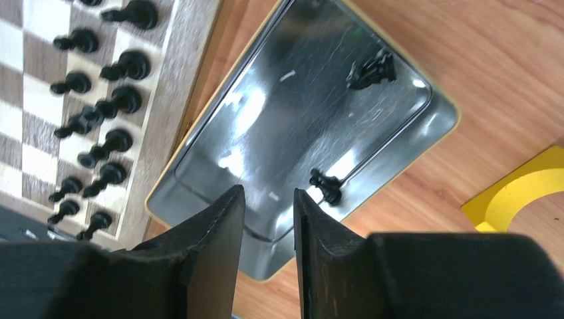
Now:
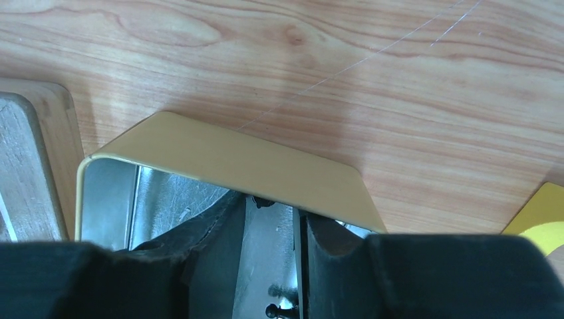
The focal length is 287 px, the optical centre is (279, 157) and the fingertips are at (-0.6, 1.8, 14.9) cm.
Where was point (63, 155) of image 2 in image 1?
out of view
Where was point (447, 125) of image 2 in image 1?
[510, 73]
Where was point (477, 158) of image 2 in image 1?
[518, 108]
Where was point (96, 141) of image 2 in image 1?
out of view
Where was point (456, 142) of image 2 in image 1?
[509, 89]
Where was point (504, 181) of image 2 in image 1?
[527, 134]
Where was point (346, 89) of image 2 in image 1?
[455, 17]
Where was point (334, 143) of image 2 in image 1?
[426, 58]
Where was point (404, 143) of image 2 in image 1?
[474, 77]
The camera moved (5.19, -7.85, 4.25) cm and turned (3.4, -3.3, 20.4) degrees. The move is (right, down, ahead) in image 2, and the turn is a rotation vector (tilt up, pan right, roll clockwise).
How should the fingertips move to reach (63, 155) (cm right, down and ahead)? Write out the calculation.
Match in image 1: out of view, so can't triangulate
Depth ≈ 13.3 cm
Right of the camera = (x − centre x) × depth ÷ focal length = (63 − 279) × 13.3 ÷ 287 = -10.0 cm
Down from the camera = (y − centre y) × depth ÷ focal length = (155 − 157) × 13.3 ÷ 287 = -0.1 cm
From the fingertips = (right, down, depth) − fingertips = (-10.0, -0.1, 13.3) − (-0.6, 1.8, 14.9) = (-9.4, -1.9, -1.6) cm
Between the fingers? no
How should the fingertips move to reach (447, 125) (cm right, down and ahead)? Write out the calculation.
Match in image 1: (510, 73)
Lens distortion: small
Corrected for the turn = (510, 73) rotated by (-3.4, 3.3, -20.4) degrees = (489, 8)
Parallax in y = 8 − 125 = -117 px
Pixels from centre = 8 − 157 = -149 px
Depth = (focal length × move down − pixels from centre × move ahead) ÷ parallax = (287 × (-7.85) − (-149) × 4.25) ÷ (-117) = (-2252.95 − (-633.25)) ÷ (-117) = -1619.7 ÷ (-117) = 13.8 cm
Right of the camera = (x − centre x) × depth ÷ focal length = (447 − 279) × 13.8 ÷ 287 = 8.1 cm
Down from the camera = (y − centre y) × depth ÷ focal length = (125 − 157) × 13.8 ÷ 287 = -1.5 cm
From the fingertips = (right, down, depth) − fingertips = (8.1, -1.5, 13.8) − (-0.6, 1.8, 14.9) = (8.7, -3.3, -1.1) cm
Between the fingers? no
